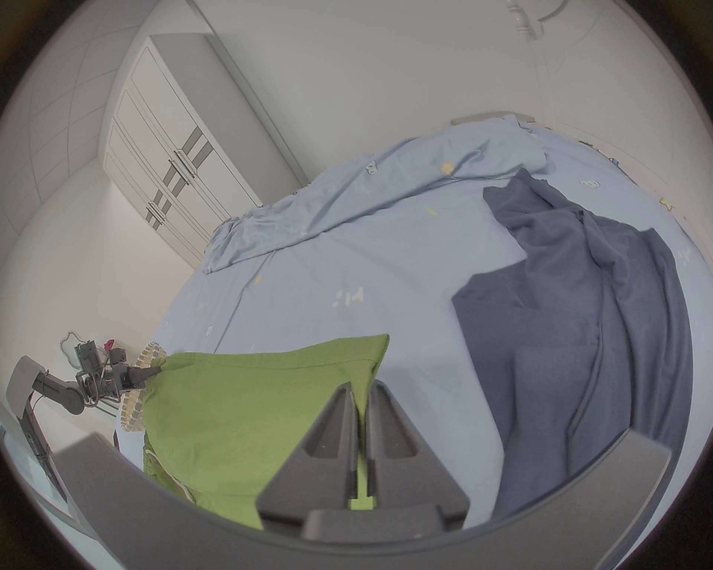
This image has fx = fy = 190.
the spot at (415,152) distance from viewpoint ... 0.413 metres
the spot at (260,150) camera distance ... 1.065 metres
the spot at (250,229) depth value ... 0.663 metres
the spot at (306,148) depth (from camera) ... 1.230 metres
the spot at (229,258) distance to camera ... 0.658 metres
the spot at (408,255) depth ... 0.291 metres
